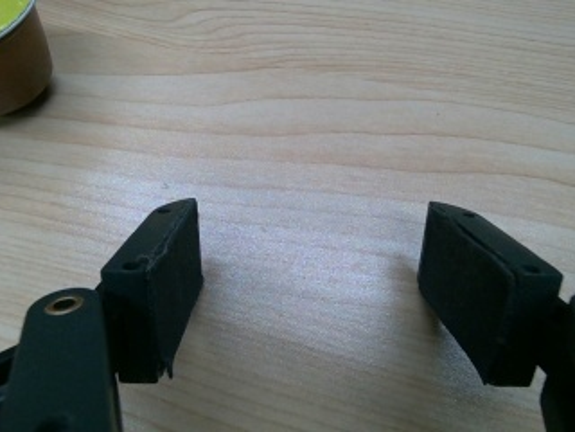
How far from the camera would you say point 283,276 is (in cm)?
10.7

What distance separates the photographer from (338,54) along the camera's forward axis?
0.151m

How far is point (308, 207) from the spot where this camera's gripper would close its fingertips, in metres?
0.012

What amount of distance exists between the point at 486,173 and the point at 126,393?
121mm

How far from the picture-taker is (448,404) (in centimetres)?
9.3

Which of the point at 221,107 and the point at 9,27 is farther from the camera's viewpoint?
the point at 221,107

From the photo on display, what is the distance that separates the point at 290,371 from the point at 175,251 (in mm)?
44

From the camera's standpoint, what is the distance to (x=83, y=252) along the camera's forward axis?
10.8 cm

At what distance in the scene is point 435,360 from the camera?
9.8 centimetres

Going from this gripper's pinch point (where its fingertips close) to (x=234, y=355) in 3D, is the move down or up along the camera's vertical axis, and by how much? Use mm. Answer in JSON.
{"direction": "down", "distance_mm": 26}

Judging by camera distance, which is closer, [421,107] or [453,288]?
[453,288]

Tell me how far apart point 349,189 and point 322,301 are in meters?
0.036

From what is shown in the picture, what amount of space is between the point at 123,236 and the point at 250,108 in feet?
0.199

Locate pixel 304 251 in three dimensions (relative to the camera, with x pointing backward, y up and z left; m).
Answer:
(-0.111, -0.010, -0.005)

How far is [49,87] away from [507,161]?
0.161 m

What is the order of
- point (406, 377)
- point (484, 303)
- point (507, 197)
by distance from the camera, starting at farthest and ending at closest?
point (507, 197) > point (406, 377) > point (484, 303)

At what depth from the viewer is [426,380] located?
9.5 centimetres

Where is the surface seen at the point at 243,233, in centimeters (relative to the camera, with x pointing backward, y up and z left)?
(-11.3, -0.5, 1.3)

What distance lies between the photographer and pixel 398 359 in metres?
0.097

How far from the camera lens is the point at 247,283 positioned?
4.15 inches

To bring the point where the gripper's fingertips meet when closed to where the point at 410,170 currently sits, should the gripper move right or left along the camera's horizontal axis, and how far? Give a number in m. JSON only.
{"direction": "right", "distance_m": 0.033}

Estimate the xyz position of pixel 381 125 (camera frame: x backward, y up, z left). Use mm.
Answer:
(-134, 31, -32)

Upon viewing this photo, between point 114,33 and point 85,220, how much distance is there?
85mm

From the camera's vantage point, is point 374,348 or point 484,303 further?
point 374,348

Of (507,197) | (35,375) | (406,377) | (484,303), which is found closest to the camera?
(35,375)

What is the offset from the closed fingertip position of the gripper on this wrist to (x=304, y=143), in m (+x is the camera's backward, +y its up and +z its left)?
(-0.017, 0.033, 0.001)

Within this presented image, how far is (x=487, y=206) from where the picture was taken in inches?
4.72
